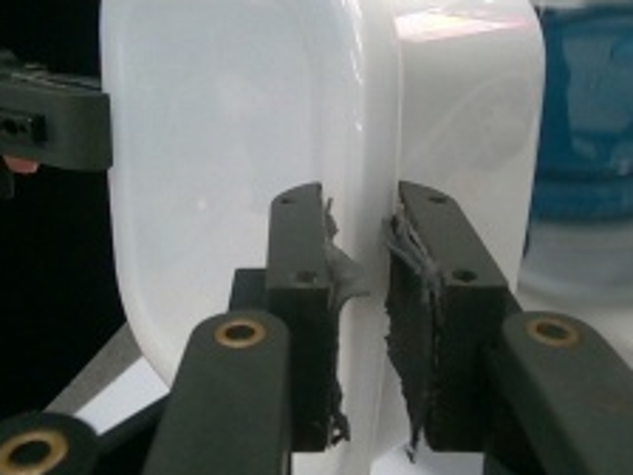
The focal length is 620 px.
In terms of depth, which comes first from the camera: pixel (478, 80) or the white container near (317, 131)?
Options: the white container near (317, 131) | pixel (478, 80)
the white container near (317, 131)
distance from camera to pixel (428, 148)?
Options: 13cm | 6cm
13cm
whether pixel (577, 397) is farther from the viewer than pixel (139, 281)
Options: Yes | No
No
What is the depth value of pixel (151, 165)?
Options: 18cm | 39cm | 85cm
18cm
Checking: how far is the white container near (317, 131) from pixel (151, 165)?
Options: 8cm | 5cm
8cm
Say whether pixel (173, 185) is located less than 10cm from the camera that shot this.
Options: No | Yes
No
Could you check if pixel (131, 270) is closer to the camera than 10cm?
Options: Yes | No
No
